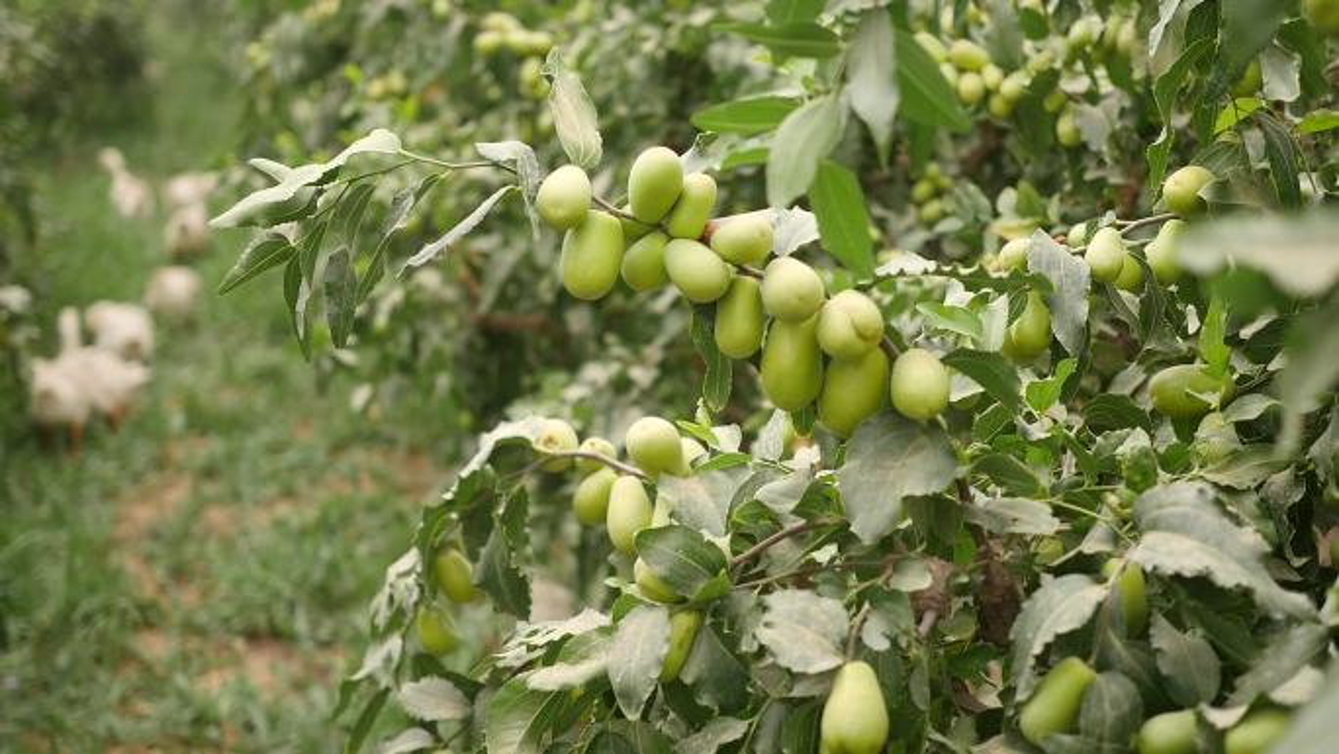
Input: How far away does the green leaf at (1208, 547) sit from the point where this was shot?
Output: 74 cm
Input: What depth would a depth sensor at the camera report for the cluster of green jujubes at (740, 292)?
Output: 81 cm
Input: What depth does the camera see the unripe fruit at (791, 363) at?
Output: 80 cm
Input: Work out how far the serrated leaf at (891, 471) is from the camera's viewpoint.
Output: 77 cm
